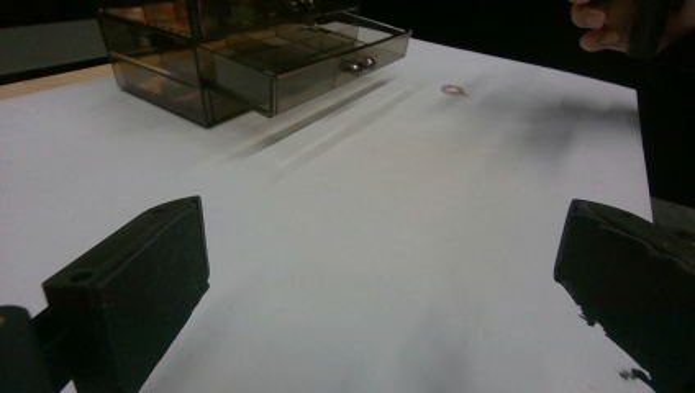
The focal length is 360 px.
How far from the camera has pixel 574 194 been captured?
265 mm

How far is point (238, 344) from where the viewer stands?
0.150m

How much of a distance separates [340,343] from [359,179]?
0.424 ft

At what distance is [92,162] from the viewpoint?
0.249m

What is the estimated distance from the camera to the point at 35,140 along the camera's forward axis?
0.268 metres

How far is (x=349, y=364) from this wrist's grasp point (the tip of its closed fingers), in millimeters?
72

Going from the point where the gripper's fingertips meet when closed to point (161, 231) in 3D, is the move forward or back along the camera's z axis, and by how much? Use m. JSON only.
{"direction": "back", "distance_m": 0.039}

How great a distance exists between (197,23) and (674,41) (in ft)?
1.398

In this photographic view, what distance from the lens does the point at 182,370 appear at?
0.459 ft

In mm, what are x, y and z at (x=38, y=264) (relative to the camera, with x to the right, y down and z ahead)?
(-154, 34, 176)

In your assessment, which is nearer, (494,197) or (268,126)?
(494,197)

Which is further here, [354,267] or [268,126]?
[268,126]

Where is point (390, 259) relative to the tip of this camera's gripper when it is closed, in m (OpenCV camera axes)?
(0.014, 0.027, 0.083)

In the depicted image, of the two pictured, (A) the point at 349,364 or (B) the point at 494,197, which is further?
(B) the point at 494,197

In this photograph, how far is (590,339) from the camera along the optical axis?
16.6 cm

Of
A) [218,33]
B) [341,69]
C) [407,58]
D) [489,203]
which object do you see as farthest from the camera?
[407,58]

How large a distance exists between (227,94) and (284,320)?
19.1 cm

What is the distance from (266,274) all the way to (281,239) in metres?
0.026

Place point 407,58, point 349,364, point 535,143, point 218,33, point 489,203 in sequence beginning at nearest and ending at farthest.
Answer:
point 349,364
point 489,203
point 218,33
point 535,143
point 407,58

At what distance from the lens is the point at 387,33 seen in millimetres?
400

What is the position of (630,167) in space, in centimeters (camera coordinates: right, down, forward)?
(24.4, -2.5, 30.4)

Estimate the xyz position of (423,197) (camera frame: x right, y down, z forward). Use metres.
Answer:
(0.052, 0.000, 0.246)

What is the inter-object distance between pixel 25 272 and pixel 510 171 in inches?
12.32

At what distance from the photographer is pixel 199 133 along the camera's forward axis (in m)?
0.295

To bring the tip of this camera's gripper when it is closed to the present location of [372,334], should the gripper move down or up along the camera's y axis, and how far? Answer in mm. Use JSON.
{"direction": "down", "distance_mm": 54}

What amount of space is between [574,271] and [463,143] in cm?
26.2

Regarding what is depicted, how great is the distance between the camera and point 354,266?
0.627ft
